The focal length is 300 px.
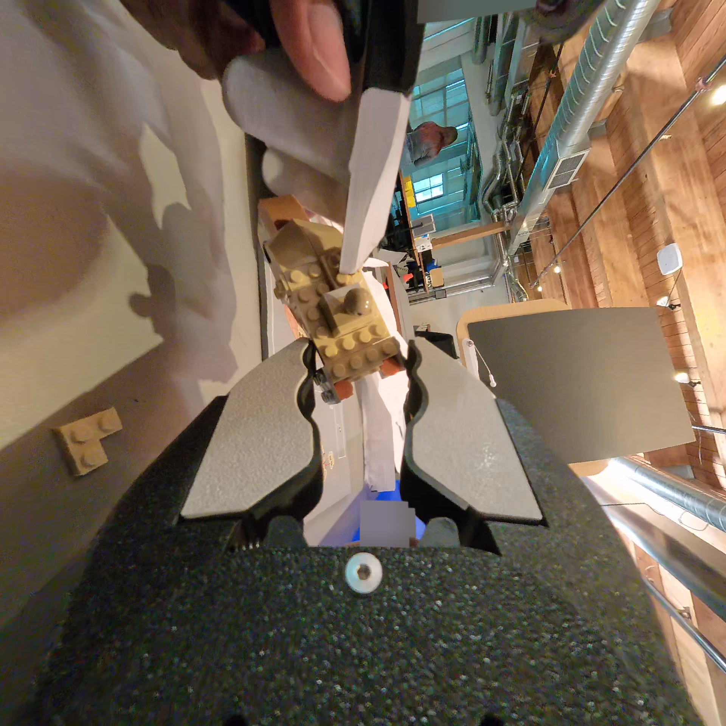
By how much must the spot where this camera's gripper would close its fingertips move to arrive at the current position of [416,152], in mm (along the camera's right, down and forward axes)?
(657, -2588, 3622)

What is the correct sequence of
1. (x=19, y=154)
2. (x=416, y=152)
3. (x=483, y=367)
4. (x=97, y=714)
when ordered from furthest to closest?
(x=416, y=152)
(x=483, y=367)
(x=19, y=154)
(x=97, y=714)

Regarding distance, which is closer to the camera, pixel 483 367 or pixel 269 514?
pixel 269 514

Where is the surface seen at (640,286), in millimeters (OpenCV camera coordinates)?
(3508, -967, 3847)

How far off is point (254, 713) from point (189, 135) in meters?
0.23

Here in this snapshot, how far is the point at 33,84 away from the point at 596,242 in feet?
17.32

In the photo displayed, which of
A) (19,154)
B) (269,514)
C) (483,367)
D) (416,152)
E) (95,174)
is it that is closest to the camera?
(269,514)

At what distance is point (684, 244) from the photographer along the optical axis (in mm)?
2742

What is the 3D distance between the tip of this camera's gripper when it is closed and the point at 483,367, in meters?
0.50

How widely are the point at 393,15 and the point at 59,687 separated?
158 millimetres

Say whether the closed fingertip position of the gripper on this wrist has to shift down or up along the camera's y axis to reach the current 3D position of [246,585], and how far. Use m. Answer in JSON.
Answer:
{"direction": "down", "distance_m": 0.044}

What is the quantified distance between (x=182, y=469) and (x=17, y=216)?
9.6cm

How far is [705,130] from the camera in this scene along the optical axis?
271.1cm

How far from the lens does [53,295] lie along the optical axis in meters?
0.10

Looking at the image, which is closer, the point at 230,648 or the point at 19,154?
the point at 230,648

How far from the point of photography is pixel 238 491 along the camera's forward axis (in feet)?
0.21

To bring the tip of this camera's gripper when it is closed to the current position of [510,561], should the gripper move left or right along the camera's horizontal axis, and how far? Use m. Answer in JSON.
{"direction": "right", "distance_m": 0.025}

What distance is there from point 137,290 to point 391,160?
111mm

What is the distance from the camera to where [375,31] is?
88mm

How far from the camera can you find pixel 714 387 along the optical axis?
2670 millimetres

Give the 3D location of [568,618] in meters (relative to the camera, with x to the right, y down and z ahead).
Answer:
(0.030, 0.038, 0.045)

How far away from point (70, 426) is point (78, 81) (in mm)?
131

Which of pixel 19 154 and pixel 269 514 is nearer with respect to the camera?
pixel 269 514

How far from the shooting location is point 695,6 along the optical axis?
259.8 centimetres

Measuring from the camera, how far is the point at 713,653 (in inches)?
118.99

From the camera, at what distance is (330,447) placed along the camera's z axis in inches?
10.68

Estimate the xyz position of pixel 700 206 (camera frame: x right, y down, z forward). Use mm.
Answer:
(3023, -1402, 2726)
